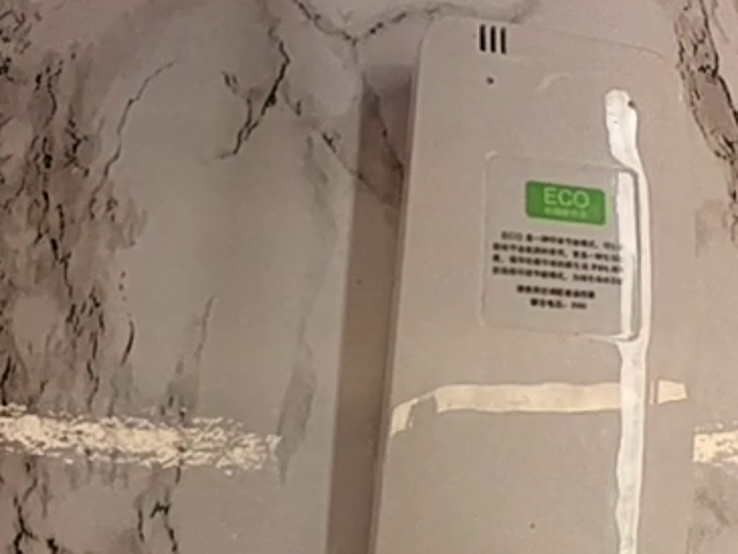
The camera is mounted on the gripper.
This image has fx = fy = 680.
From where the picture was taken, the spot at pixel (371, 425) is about 12.2 cm away.
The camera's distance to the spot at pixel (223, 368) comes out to 12.3 cm.
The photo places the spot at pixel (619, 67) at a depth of 12.6 cm.
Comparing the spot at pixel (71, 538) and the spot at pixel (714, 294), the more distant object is the spot at pixel (714, 294).
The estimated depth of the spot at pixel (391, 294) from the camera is 12.9 cm.
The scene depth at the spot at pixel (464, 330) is 11.0 cm.
